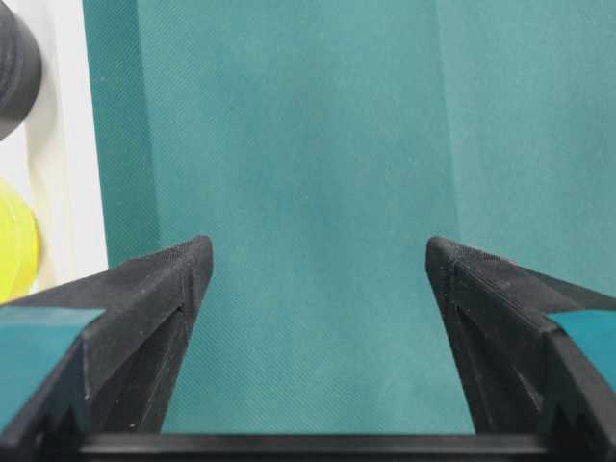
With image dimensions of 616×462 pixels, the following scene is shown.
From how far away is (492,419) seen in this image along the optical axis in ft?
0.40

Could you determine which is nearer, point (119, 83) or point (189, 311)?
point (189, 311)

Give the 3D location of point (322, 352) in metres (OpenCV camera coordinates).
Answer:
(0.010, 0.051, 0.249)

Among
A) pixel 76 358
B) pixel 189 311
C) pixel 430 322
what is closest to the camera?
pixel 76 358

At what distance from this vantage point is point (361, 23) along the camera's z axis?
26.4 cm

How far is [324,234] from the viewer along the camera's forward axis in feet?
0.83

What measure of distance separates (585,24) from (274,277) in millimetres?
172

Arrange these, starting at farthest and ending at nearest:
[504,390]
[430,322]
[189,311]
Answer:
1. [430,322]
2. [189,311]
3. [504,390]

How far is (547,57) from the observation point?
26.1 cm

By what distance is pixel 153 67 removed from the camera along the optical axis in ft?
0.86

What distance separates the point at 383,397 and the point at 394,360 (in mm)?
16

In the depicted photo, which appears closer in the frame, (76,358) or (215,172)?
(76,358)

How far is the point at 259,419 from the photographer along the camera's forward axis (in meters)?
0.25

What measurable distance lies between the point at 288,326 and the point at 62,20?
0.473 ft

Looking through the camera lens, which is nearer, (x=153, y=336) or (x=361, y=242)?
(x=153, y=336)

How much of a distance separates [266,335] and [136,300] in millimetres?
137

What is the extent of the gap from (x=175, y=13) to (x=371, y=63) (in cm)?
8.7

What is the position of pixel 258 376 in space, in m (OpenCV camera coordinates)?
(-0.016, 0.061, 0.248)

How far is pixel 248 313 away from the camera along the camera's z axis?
0.25 m

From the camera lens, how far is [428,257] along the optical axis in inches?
6.30

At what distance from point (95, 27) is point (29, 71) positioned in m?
0.04

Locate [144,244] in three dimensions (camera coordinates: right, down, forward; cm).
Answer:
(-6.3, 0.7, 25.4)

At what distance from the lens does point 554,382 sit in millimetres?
88
